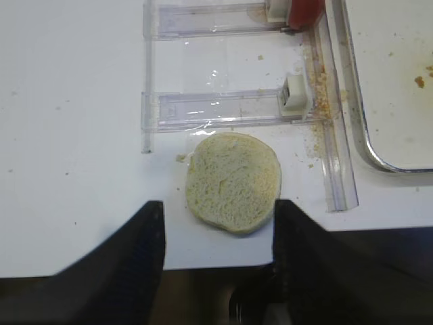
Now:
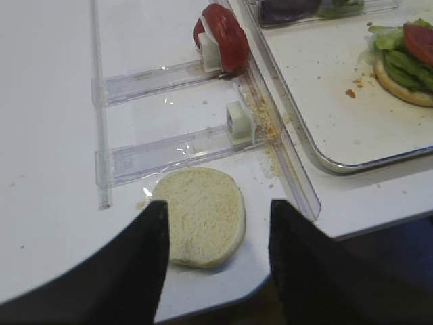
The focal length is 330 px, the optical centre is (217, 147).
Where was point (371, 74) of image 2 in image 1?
out of view
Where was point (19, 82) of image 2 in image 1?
out of view
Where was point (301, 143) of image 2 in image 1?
[351, 127]
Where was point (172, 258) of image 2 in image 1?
[205, 219]
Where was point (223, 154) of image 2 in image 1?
[269, 122]
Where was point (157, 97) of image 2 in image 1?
[211, 39]
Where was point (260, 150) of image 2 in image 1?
[307, 126]
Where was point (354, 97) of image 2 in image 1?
[422, 87]
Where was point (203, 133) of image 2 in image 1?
[253, 94]
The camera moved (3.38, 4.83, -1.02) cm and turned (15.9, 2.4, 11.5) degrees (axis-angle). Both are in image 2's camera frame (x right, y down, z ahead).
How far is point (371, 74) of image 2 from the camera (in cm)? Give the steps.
In image 1: out of view, so can't triangulate
Depth by eye ≈ 36.1 cm
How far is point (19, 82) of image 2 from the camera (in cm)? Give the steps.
In image 1: out of view, so can't triangulate
Depth by eye ≈ 39.7 cm
